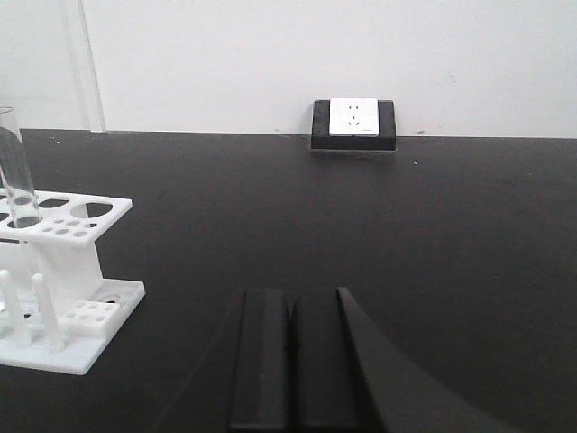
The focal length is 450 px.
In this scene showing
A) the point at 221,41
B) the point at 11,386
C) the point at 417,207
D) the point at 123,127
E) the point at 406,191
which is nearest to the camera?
the point at 11,386

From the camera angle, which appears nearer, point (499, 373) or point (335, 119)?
point (499, 373)

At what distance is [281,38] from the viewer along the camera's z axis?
0.80 metres

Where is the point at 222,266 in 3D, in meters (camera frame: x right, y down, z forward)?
(-0.066, 0.064, 0.445)

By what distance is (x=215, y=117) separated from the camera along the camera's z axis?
879mm

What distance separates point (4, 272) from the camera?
32.6cm

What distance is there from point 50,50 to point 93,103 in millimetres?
118

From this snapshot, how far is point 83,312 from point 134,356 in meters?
0.06

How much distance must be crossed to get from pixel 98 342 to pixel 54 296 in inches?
1.94

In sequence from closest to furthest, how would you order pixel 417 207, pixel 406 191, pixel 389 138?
pixel 417 207, pixel 406 191, pixel 389 138

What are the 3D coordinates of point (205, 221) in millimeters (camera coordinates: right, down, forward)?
(-100, 23, 532)

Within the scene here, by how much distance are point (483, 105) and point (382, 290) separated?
56.0 centimetres

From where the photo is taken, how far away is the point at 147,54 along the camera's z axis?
836 millimetres

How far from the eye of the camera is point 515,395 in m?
0.30

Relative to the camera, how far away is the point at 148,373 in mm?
323

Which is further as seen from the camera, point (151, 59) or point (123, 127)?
point (123, 127)

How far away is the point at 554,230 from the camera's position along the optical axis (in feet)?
1.65

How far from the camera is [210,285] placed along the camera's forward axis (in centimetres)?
41.6

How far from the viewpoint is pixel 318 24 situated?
30.98 inches

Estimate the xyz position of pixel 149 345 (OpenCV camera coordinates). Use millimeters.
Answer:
(-109, 111, 349)

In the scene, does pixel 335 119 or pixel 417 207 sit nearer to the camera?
pixel 417 207

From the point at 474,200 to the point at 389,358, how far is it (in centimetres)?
53.8

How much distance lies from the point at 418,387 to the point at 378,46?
2.608 feet
